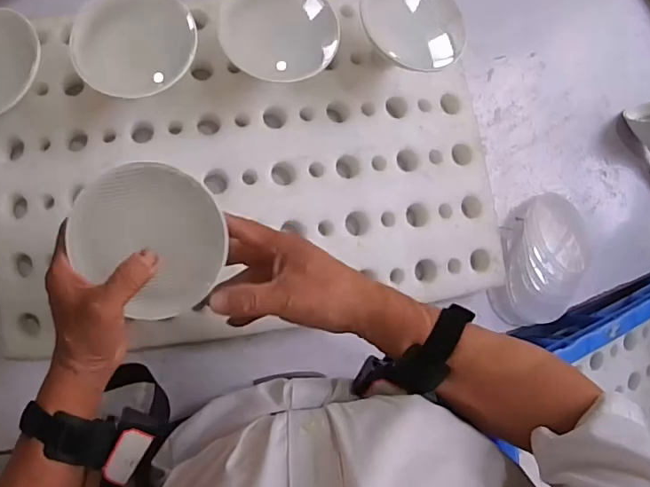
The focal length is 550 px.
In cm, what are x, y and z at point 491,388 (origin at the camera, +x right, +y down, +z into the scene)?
(12.3, 10.5, 37.6)

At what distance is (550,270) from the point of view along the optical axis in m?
0.67

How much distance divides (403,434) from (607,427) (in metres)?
0.14

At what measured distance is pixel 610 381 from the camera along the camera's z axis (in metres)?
0.65

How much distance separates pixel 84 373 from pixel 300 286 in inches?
6.51

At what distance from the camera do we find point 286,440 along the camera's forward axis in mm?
336

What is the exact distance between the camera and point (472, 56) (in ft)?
2.23

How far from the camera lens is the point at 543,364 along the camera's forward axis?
1.228ft

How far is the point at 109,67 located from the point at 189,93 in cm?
10.7

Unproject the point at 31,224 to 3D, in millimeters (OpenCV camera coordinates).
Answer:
(-294, -16, 494)

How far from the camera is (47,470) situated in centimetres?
32.3

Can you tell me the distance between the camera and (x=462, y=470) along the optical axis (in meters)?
0.34

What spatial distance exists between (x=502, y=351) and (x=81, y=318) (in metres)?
0.30

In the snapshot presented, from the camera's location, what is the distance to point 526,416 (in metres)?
0.36

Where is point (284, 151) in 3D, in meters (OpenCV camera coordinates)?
(-0.042, -0.097, 0.565)

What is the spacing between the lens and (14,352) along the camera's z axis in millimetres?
481
